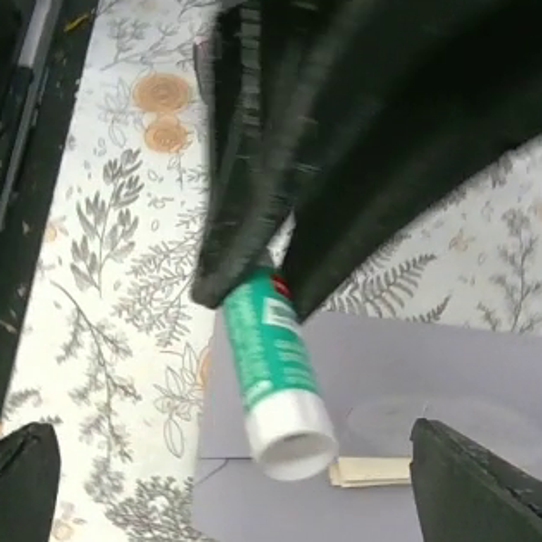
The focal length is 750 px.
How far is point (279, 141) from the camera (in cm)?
18.0
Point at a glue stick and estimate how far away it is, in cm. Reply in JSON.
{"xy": [286, 420], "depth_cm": 16.6}
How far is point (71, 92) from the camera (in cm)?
49.0
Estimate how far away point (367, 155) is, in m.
0.20
